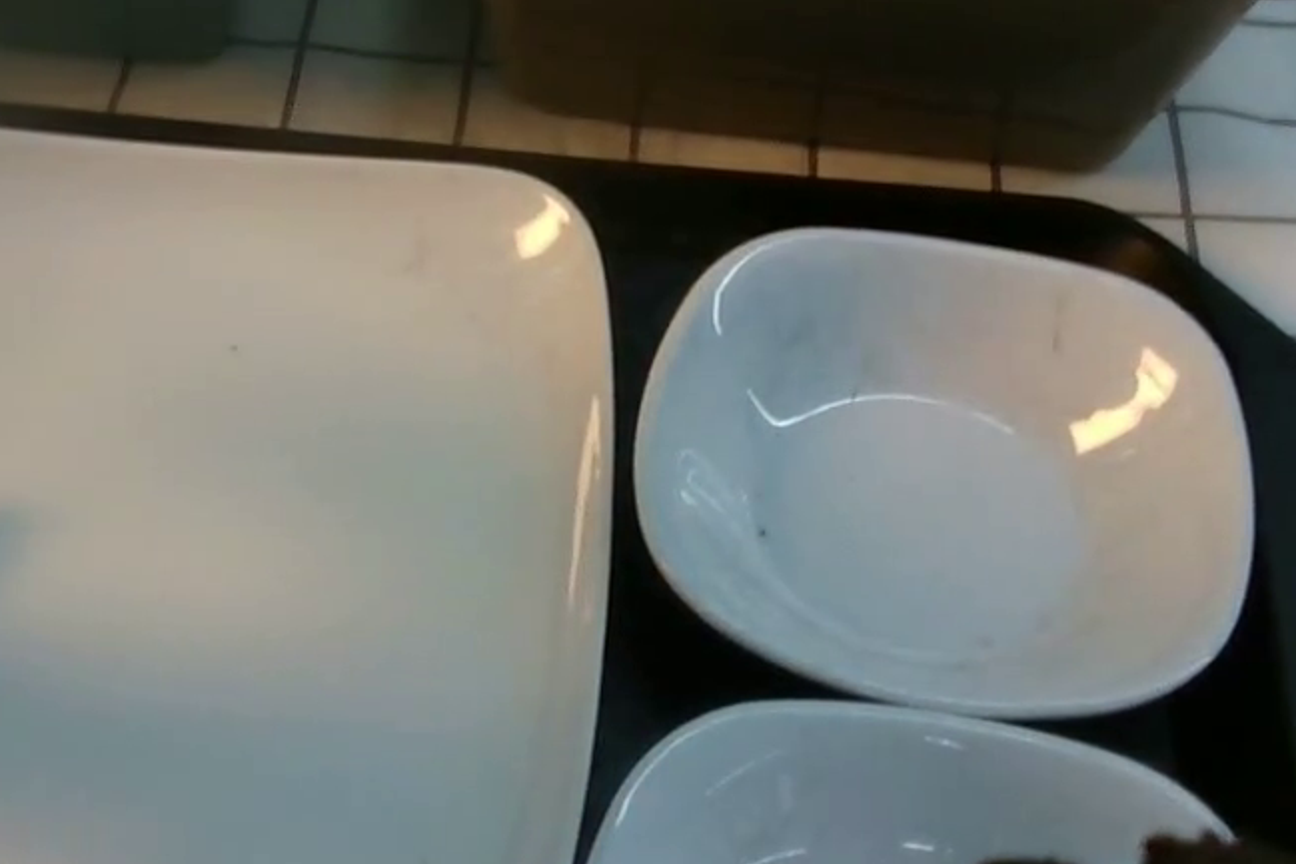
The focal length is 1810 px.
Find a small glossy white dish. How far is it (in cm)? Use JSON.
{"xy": [941, 433], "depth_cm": 43.6}
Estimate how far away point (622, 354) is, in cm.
45.2
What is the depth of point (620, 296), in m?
0.464
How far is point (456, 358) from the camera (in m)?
0.448
